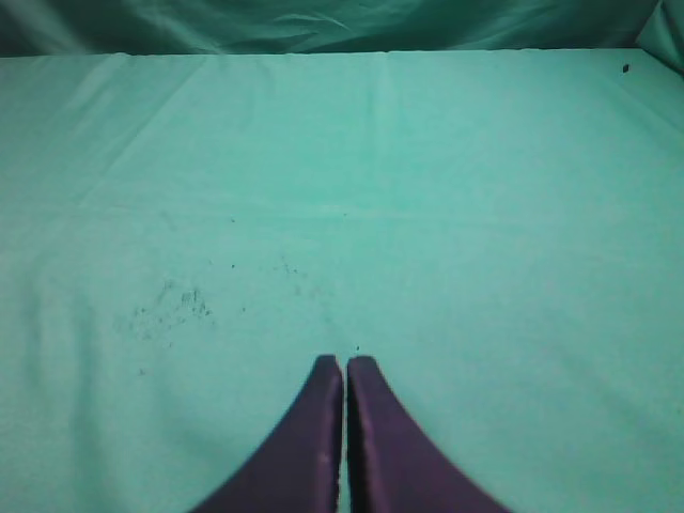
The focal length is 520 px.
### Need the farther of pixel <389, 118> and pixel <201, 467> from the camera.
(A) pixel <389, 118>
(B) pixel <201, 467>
A

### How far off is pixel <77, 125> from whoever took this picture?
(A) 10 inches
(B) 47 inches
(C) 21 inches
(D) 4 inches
C

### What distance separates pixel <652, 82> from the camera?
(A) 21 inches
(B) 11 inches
A

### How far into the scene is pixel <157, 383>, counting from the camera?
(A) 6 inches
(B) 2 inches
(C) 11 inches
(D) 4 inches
C

